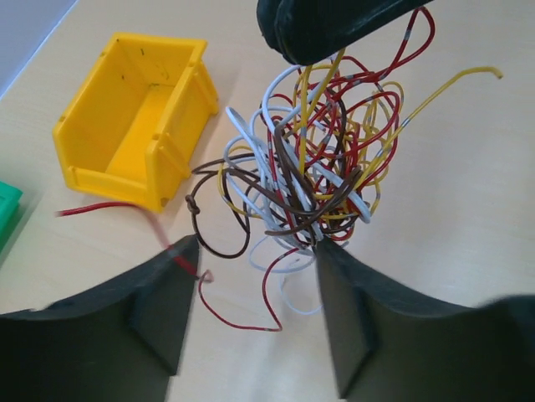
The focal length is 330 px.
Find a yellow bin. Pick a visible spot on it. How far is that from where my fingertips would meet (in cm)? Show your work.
Where the fingertips would meet: pixel (257, 241), depth ~ 14.9 cm
Yellow bin: pixel (127, 134), depth ~ 40.0 cm
Forward = object depth - fingertip depth = 40.0 - 14.9 = 25.1 cm
Right of the fingertips ~ -16.9 cm
Down from the fingertips ~ -10.4 cm
Distance = sqrt(forward**2 + right**2 + down**2) = sqrt(25.1**2 + (-16.9)**2 + (-10.4)**2) = 32.0 cm
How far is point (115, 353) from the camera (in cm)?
7.1
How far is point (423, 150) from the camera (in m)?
0.334
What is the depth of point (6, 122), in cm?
44.9
